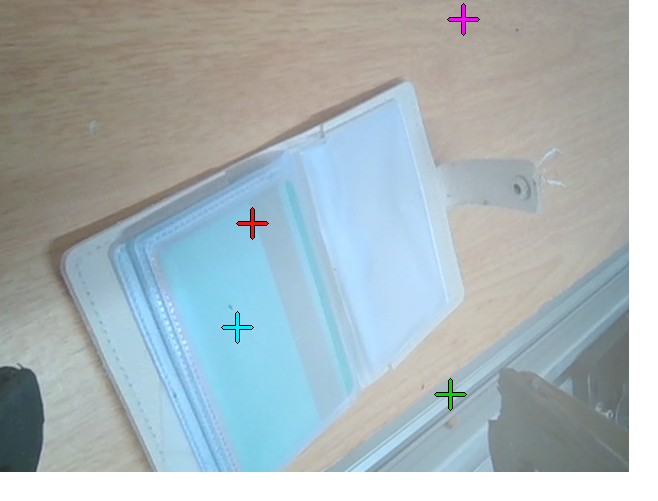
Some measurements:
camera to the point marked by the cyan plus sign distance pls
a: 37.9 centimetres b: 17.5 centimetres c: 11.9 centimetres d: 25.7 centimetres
b
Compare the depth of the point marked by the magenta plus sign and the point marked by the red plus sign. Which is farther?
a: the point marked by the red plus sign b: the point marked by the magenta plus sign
b
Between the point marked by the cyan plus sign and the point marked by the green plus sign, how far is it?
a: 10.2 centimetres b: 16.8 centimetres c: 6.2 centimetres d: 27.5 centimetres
b
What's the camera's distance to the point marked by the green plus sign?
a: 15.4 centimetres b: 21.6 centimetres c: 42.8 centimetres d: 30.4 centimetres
d
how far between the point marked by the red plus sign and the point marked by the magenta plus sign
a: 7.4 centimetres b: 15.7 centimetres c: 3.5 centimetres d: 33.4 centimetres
b
